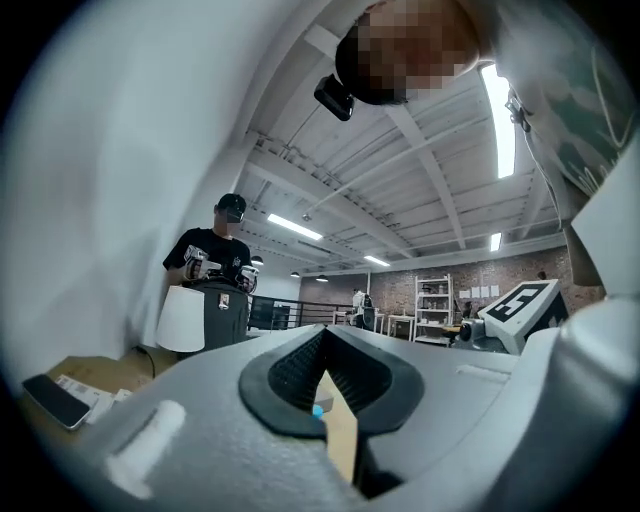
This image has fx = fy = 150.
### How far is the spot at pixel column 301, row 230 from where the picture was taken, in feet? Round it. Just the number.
9

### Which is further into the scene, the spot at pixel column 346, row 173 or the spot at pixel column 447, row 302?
spot at pixel column 447, row 302

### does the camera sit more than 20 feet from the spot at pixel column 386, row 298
No.

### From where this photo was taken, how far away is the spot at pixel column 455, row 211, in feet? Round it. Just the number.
6

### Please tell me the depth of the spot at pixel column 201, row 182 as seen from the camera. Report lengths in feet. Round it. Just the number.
3

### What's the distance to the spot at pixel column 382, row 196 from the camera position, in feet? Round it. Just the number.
8

